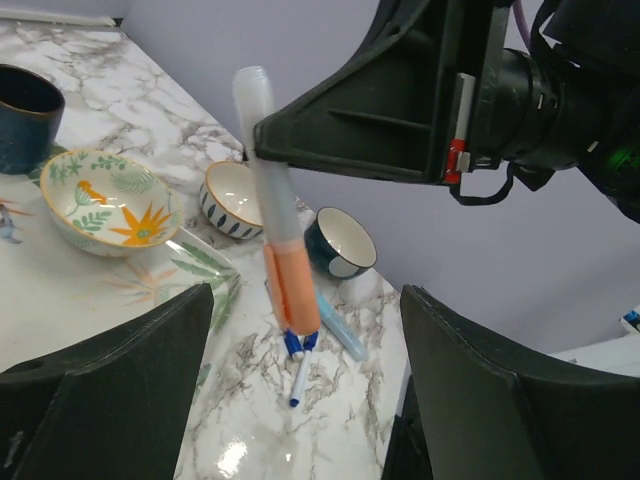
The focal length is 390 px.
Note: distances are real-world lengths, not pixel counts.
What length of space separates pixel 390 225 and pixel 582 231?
0.990ft

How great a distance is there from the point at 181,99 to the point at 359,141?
56.6 cm

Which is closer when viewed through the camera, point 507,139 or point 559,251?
point 507,139

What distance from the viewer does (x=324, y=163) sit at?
0.564 ft

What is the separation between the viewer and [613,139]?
0.731ft

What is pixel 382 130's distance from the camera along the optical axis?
181 mm

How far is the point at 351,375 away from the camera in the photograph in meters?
0.496

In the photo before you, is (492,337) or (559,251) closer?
(492,337)

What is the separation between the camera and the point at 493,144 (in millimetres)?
205

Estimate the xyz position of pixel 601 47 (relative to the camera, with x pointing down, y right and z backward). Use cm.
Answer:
(-9.7, 13.8, -19.2)

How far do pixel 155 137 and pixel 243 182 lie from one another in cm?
14.6

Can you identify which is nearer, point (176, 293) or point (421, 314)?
point (421, 314)

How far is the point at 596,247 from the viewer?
1.997 feet

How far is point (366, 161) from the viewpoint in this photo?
0.590 ft

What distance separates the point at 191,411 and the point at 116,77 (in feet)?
1.626

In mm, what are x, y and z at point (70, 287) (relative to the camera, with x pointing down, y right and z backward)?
(37, -218, -334)

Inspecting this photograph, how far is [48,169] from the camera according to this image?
32.9 centimetres

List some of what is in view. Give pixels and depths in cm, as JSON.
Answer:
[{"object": "floral bowl", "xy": [105, 200], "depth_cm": 40.1}, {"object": "orange highlighter", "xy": [291, 271], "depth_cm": 17.0}]
